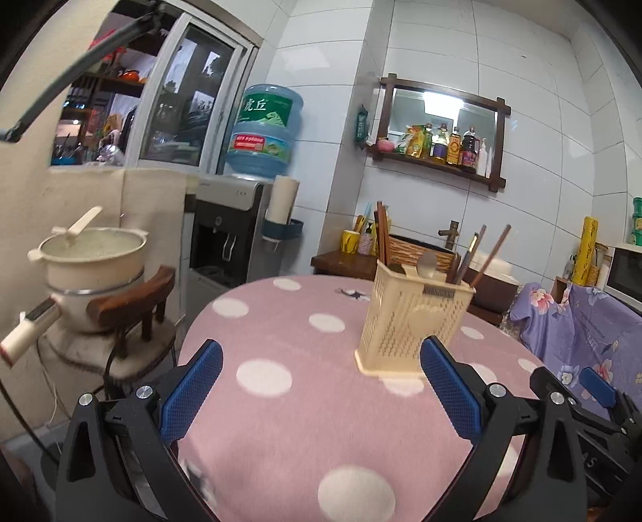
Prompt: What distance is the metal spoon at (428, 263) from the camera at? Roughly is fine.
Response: 31 centimeters

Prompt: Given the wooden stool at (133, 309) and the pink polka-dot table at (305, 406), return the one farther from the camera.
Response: the wooden stool

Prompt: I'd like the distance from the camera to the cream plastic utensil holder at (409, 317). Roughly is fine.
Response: 30 centimeters

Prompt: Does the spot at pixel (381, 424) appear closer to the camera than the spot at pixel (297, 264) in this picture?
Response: yes

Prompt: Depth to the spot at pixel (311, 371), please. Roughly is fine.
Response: 32 centimeters

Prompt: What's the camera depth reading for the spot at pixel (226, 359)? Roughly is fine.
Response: 30 centimeters

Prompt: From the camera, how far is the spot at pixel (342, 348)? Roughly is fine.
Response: 39 centimeters

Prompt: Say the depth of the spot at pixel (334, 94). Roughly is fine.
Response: 88 centimeters

